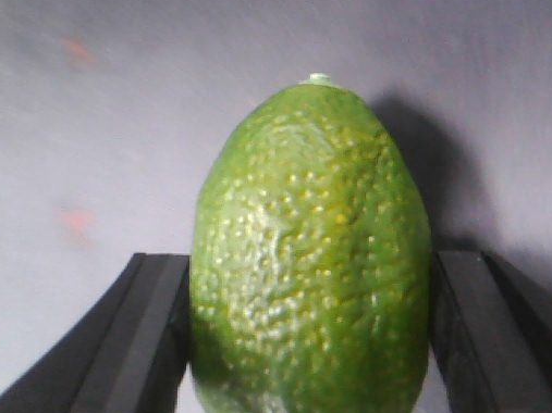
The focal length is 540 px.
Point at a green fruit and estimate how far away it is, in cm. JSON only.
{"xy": [309, 266], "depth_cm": 10.5}
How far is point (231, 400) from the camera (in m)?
0.11
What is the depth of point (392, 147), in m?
0.13
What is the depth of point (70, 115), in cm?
19.9
